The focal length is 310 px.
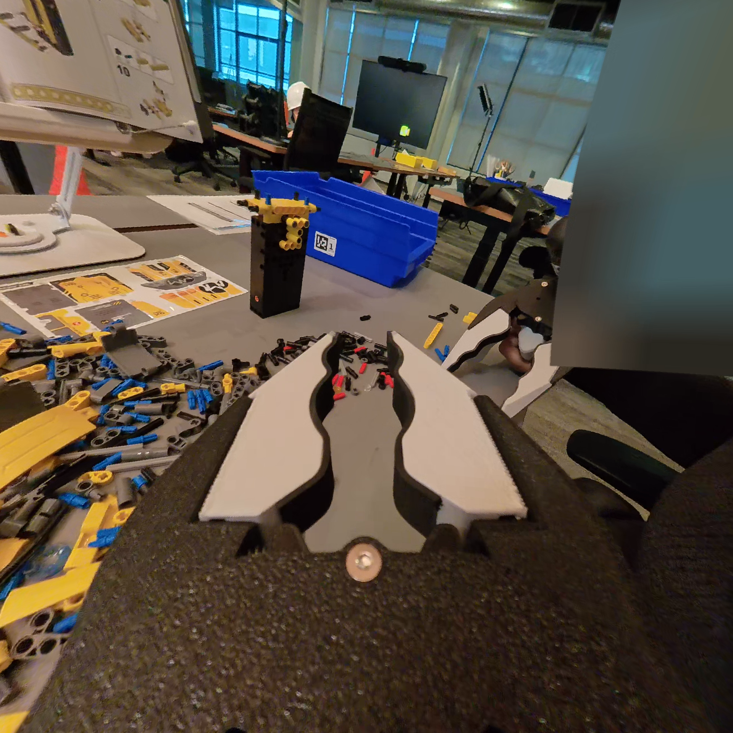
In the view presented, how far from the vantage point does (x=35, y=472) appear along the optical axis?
0.548 ft

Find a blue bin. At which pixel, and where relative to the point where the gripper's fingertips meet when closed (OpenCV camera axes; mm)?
(357,238), offset (-15, -189, 335)

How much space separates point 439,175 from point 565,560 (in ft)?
15.702

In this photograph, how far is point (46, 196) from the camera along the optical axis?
47.8 centimetres

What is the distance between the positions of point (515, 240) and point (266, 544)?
5.383 ft

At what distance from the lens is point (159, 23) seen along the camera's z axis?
0.333 meters

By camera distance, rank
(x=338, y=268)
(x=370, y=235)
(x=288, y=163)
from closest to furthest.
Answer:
1. (x=370, y=235)
2. (x=338, y=268)
3. (x=288, y=163)

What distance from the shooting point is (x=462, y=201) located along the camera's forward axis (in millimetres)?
1537

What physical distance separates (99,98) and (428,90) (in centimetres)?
633.9

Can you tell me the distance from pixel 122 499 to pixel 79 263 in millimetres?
324

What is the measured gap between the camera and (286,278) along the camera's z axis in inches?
13.76

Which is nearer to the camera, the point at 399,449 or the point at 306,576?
the point at 306,576

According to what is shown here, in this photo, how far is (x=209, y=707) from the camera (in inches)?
1.50

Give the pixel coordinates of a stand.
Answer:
(69, 131)

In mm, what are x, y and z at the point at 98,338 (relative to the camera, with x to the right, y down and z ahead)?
(-221, -23, 253)

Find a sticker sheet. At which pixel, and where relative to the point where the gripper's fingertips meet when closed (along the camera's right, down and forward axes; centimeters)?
[119,293], offset (-26.3, -6.3, 17.4)

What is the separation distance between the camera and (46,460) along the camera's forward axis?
0.175 m

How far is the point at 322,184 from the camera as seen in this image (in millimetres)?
665

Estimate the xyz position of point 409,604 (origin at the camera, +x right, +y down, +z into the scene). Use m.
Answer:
(0.006, 0.036, 0.047)

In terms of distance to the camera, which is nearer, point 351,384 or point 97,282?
point 351,384
